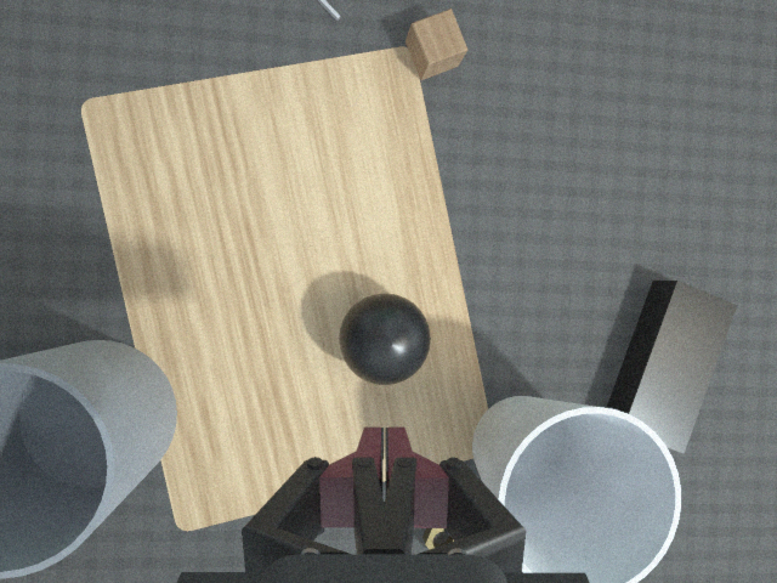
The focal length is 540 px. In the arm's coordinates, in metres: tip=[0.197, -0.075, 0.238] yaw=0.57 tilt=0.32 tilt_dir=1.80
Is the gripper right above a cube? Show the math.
Cube: pixel (436, 44)
Going straight down, the gripper lands at: (358, 378)
Error right in the picture ≈ 0.043 m
Error up in the picture ≈ 0.200 m
Picture right, in the arm's axes = (cos(yaw), sin(yaw)) = (cos(0.57), sin(0.57)) = (0.842, 0.540)
Picture up, in the arm's axes = (-sin(yaw), cos(yaw)) = (-0.540, 0.842)
Move = error right * picture right + error up * picture up = 0.043 * (0.842, 0.540) + 0.200 * (-0.540, 0.842) = (-0.072, 0.192) m
New position = tip + move = (0.197, -0.075) + (-0.072, 0.192) = (0.125, 0.117) m
Length of the move = sqrt((-0.072)^2 + 0.192^2) = 0.205 m
Lined up (within 0.02 m)? 0.205 >= 0.02, so no
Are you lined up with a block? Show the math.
Block: pixel (671, 360)
Going straight down, the gripper lands at: (358, 378)
Error right in the picture ≈ 0.193 m
Error up in the picture ≈ 0.013 m
Picture right, in the arm's axes = (cos(yaw), sin(yaw)) = (cos(0.57), sin(0.57)) = (0.842, 0.540)
Picture up, in the arm's axes = (-sin(yaw), cos(yaw)) = (-0.540, 0.842)
Move = error right * picture right + error up * picture up = 0.193 * (0.842, 0.540) + 0.013 * (-0.540, 0.842) = (0.155, 0.115) m
New position = tip + move = (0.197, -0.075) + (0.155, 0.115) = (0.352, 0.040) m
Length of the move = sqrt(0.155^2 + 0.115^2) = 0.193 m
Lined up (within 0.02 m)? 0.193 >= 0.02, so no
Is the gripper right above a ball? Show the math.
Ball: pixel (385, 339)
Going straight down, the gripper lands at: (358, 378)
Error right in the picture ≈ 0.011 m
Error up in the picture ≈ 0.030 m
Picture right, in the arm's axes = (cos(yaw), sin(yaw)) = (cos(0.57), sin(0.57)) = (0.842, 0.540)
Picture up, in the arm's axes = (-sin(yaw), cos(yaw)) = (-0.540, 0.842)
Move = error right * picture right + error up * picture up = 0.011 * (0.842, 0.540) + 0.030 * (-0.540, 0.842) = (-0.007, 0.031) m
New position = tip + move = (0.197, -0.075) + (-0.007, 0.031) = (0.190, -0.044) m
Length of the move = sqrt((-0.007)^2 + 0.031^2) = 0.032 m
Lined up (within 0.02 m)? 0.032 >= 0.02, so no
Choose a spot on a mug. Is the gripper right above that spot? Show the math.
Mug: pixel (71, 446)
Going straight down, the gripper lands at: (358, 378)
Error right in the picture ≈ -0.168 m
Error up in the picture ≈ -0.036 m
Picture right, in the arm's axes = (cos(yaw), sin(yaw)) = (cos(0.57), sin(0.57)) = (0.842, 0.540)
Picture up, in the arm's axes = (-sin(yaw), cos(yaw)) = (-0.540, 0.842)
Move = error right * picture right + error up * picture up = -0.168 * (0.842, 0.540) + (-0.036) * (-0.540, 0.842) = (-0.122, -0.121) m
New position = tip + move = (0.197, -0.075) + (-0.122, -0.121) = (0.075, -0.196) m
Length of the move = sqrt((-0.122)^2 + (-0.121)^2) = 0.172 m
Lined up (within 0.02 m)? 0.172 >= 0.02, so no
